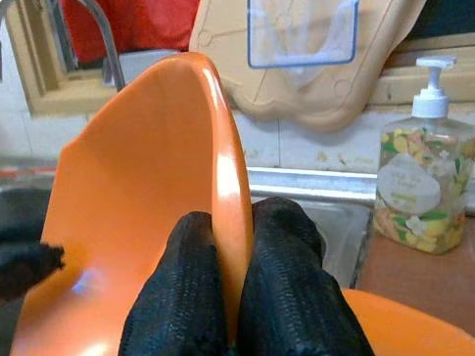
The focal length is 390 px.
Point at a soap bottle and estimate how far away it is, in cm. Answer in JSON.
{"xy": [428, 149], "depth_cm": 35.6}
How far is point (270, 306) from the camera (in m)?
0.062
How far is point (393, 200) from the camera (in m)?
0.397
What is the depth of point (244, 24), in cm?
52.9
